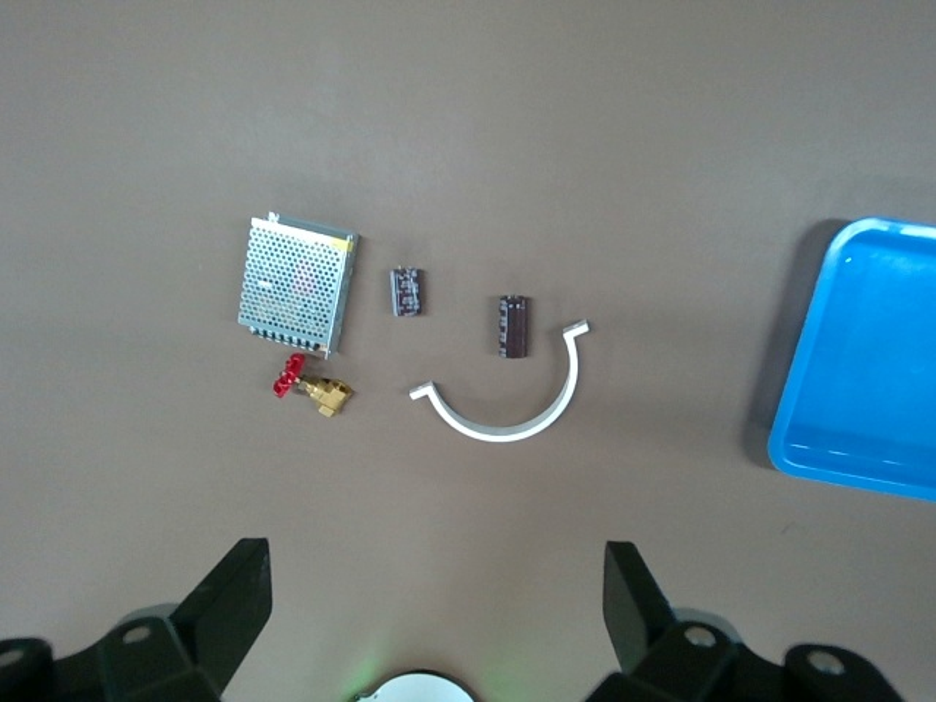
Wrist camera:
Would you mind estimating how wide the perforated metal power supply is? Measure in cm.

10.5cm

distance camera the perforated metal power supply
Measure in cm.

56.4cm

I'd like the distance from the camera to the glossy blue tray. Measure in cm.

58.8cm

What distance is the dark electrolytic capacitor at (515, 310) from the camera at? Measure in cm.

56.9cm

